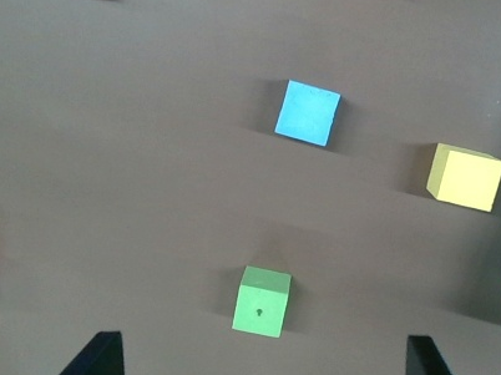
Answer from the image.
The yellow block at (465, 175) lies to the gripper's right.
Looking through the wrist camera, the vertical separation between the gripper's forward line and the yellow block at (465, 175) is 0.010 m up.
Looking through the camera, the yellow block at (465, 175) is about 0.544 m away.
